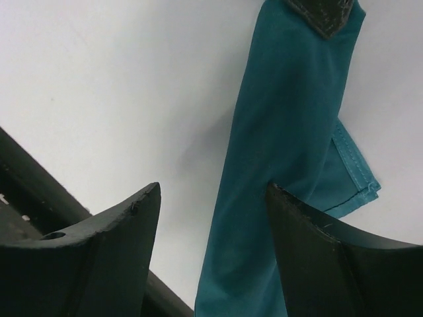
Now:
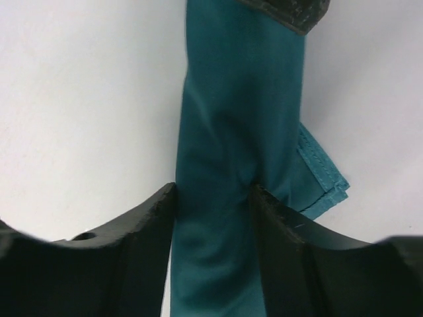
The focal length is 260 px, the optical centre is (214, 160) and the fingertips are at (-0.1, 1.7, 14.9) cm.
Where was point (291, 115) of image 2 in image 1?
[327, 114]
